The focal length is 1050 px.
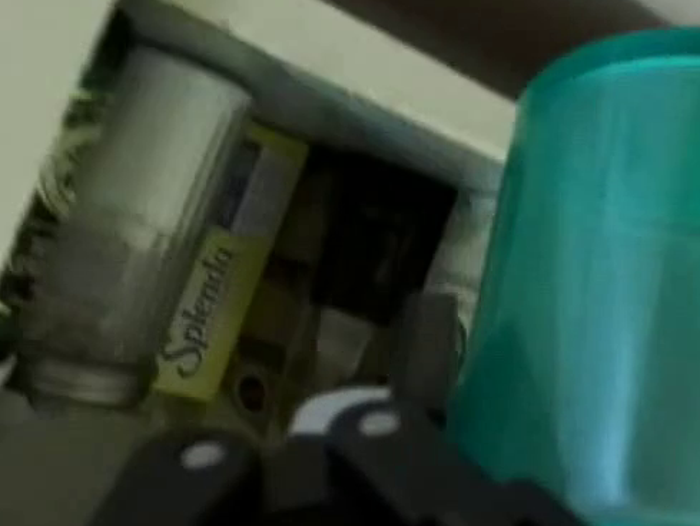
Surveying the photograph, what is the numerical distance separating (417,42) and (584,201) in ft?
1.809

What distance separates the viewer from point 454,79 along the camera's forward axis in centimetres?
37.0

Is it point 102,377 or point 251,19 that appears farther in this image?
point 102,377

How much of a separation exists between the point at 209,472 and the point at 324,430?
0.74 inches

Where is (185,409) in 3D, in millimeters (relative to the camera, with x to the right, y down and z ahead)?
(-84, 76, 568)

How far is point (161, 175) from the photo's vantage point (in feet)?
1.326

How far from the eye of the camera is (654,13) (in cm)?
46.4

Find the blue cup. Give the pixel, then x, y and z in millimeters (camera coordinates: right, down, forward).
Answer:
(696, 270), at (49, 1, 143)

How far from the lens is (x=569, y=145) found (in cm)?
16.2

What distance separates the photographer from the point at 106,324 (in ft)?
1.325

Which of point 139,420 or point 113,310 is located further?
point 139,420

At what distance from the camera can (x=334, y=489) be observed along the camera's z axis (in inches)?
4.62

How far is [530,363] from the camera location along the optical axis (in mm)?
147

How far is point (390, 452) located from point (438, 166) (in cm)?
35.6

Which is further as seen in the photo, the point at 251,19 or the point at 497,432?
the point at 251,19

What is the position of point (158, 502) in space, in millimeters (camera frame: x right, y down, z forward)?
(-18, 23, 107)

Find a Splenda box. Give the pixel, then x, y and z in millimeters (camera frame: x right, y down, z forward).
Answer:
[216, 305], at (-65, 21, 540)

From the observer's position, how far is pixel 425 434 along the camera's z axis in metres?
0.117

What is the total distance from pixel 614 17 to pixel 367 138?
0.138 m
